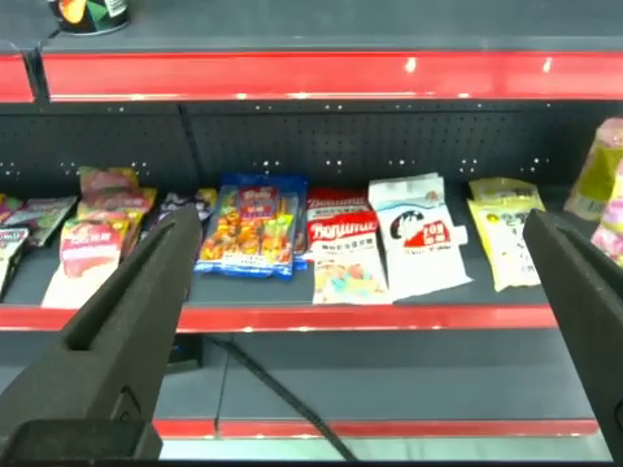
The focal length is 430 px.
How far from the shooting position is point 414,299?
0.676m

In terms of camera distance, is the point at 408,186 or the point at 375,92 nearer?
the point at 375,92

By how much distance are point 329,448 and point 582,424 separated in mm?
575

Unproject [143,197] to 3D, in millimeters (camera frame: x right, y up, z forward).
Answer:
(-323, 68, 836)

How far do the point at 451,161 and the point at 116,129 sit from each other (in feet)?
2.049

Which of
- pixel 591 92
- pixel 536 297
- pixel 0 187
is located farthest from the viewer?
pixel 0 187

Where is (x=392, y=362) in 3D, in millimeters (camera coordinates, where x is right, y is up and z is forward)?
(195, -315, 1024)

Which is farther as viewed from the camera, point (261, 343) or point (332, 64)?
point (261, 343)

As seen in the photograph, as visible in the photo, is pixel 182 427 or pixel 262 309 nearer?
pixel 262 309

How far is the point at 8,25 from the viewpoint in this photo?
435 mm

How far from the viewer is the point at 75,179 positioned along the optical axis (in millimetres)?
876

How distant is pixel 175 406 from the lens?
3.169ft

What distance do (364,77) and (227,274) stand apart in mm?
427

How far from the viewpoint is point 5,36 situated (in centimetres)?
41.5

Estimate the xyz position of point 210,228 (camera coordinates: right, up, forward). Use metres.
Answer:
(-0.175, 0.007, 0.751)

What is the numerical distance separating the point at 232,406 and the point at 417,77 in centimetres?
83.0

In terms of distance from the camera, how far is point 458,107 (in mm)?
734

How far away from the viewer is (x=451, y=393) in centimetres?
97.1

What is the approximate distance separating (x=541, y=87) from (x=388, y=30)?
147 millimetres

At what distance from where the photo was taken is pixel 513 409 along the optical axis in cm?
94.1

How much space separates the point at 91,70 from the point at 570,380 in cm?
110.8

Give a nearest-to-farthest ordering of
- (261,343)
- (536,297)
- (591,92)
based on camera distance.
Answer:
(591,92) < (536,297) < (261,343)

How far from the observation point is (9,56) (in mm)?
393
